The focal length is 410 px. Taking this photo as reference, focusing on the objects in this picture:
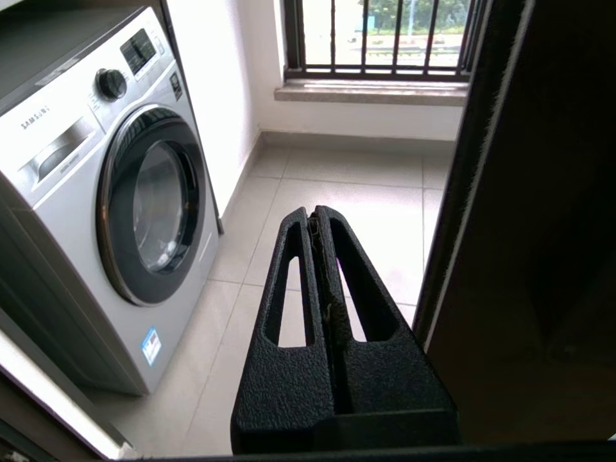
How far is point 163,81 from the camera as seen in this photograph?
99.5 centimetres

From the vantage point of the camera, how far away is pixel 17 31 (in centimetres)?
89.2

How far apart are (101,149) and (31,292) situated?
0.346m

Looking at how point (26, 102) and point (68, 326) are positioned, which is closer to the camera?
point (26, 102)

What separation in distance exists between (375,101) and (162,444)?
1.451m

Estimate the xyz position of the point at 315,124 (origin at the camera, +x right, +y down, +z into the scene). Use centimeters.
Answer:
(3.0, -48.0, 185.6)

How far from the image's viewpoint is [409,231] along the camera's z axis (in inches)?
59.79

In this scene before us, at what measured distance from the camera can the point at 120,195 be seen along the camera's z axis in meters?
0.834

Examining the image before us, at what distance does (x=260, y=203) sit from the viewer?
1.684 m

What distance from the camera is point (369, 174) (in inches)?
69.70

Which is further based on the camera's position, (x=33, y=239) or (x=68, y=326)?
(x=68, y=326)

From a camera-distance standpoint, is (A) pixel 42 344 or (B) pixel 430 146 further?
(B) pixel 430 146

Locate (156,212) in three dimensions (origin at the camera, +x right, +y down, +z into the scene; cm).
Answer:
(-39.4, -4.7, 103.6)

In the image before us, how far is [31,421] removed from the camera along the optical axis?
2.212 ft

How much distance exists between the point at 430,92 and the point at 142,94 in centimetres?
117.1

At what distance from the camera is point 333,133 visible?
186.8 centimetres

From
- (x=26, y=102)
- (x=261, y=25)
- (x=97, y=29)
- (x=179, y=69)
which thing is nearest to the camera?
(x=26, y=102)

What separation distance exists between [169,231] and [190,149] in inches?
9.26

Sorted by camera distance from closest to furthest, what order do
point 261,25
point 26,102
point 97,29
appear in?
point 26,102 < point 97,29 < point 261,25

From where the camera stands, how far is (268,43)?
164.7cm

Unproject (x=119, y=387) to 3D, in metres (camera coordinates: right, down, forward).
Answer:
(-0.529, 0.438, 1.099)

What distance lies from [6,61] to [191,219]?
0.564 m

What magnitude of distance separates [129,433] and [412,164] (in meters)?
1.448
